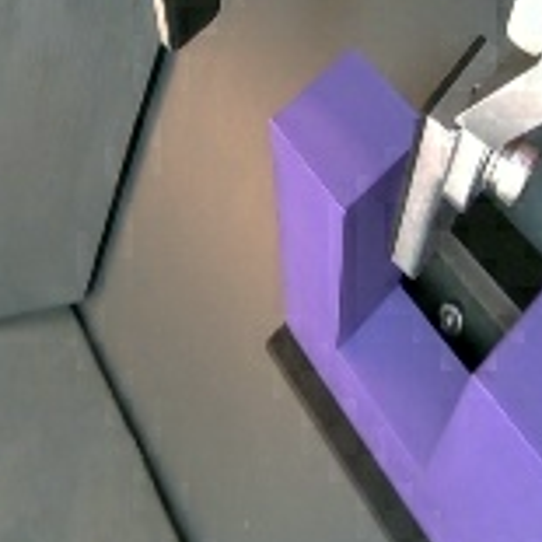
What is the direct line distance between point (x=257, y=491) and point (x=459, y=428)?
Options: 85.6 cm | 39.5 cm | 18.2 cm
18.2 cm
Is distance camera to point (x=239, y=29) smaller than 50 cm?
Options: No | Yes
Yes
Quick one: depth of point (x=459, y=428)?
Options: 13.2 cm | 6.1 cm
13.2 cm
